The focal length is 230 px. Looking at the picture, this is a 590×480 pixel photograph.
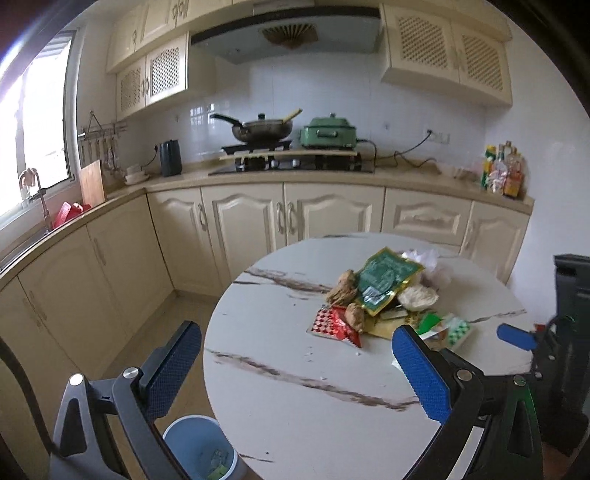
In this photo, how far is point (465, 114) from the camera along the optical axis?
113.6 centimetres

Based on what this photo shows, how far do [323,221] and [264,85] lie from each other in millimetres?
1154

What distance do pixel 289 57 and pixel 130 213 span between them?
1504 millimetres

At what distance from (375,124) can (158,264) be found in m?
1.745

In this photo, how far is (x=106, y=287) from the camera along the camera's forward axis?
906 millimetres

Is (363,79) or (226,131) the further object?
(226,131)

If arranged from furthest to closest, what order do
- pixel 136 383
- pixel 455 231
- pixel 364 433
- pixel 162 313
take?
pixel 162 313 > pixel 455 231 > pixel 364 433 > pixel 136 383

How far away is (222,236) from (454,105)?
1.892 metres

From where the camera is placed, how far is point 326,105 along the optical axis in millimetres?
1381

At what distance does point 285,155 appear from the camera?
1.093 m

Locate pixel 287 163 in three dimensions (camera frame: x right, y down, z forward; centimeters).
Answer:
(-5.2, -50.2, 120.1)

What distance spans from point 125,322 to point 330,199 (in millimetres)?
1333

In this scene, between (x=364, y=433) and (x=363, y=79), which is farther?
(x=363, y=79)

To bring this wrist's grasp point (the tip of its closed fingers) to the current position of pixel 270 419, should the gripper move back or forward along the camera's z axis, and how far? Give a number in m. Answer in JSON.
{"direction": "forward", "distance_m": 0.064}

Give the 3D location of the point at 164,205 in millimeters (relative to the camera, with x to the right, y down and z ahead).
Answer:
(-864, -333, 1333)

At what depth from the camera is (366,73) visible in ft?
3.941

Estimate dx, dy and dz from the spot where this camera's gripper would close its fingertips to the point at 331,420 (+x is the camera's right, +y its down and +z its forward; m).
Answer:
(0.035, 0.130, 0.061)

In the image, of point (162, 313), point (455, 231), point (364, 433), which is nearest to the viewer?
point (364, 433)

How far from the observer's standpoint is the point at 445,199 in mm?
960

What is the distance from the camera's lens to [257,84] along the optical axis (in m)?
1.381

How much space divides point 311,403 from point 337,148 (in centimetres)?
117.9

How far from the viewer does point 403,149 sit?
4.609 feet

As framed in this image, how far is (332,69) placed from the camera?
1.237 m

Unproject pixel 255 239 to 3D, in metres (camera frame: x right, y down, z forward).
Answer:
(-0.238, -0.096, 1.349)

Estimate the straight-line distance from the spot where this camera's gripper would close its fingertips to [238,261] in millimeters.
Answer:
1375

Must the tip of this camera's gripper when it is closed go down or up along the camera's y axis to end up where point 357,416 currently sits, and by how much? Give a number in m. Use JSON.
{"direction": "down", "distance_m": 0.129}
